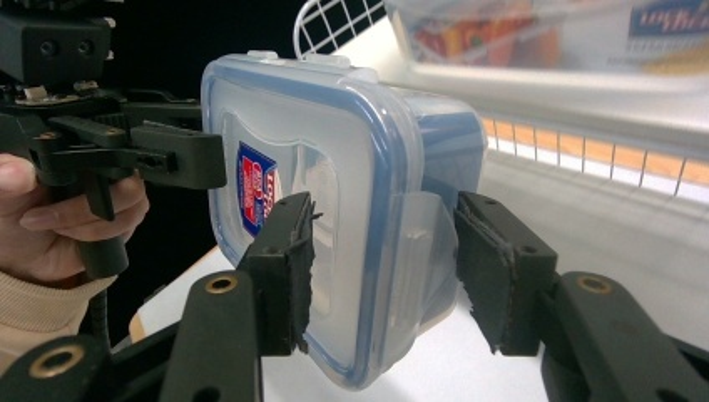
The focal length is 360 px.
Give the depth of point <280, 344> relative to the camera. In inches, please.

Somewhere near 2.9 inches.

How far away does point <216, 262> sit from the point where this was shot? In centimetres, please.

Point <216, 262> sits about 52.7 centimetres away.

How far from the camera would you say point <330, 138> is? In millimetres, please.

Maybe 95 millimetres.

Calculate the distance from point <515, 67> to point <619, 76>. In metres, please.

About 0.051 metres apart.

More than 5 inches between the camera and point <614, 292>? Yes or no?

no

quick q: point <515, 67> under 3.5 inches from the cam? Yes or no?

no

